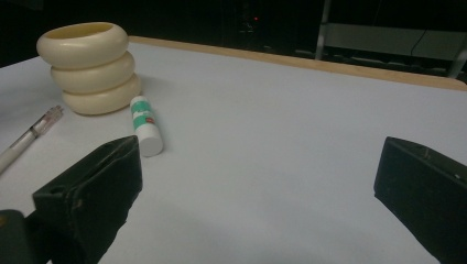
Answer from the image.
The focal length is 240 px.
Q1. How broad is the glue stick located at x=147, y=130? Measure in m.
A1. Probably around 0.02 meters.

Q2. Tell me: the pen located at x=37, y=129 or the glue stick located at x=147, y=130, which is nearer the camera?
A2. Pretty sure it's the glue stick.

